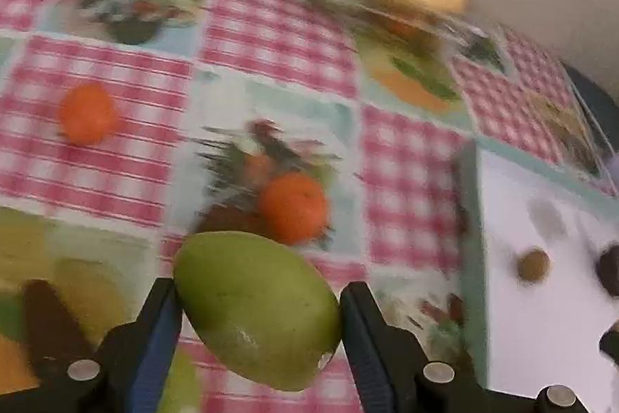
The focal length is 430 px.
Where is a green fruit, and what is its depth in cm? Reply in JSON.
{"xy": [257, 304], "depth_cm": 10.1}
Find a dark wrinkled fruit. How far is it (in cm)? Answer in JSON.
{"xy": [613, 266], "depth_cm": 28.1}
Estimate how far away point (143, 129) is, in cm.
24.9
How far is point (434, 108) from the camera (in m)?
0.329
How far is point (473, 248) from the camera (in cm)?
25.0
